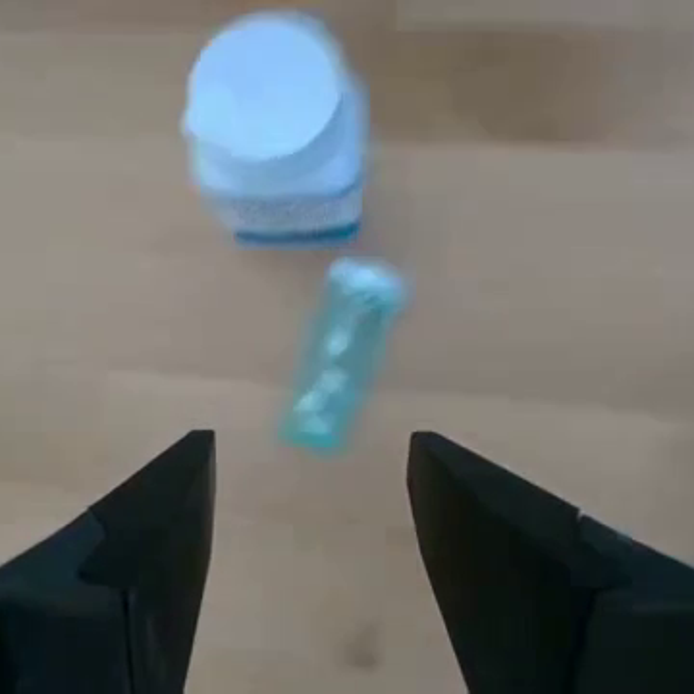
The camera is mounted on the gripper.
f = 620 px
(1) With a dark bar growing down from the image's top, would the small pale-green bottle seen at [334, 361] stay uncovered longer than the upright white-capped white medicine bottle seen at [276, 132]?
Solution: yes
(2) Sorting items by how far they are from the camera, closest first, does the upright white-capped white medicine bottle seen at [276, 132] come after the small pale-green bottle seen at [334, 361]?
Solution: no
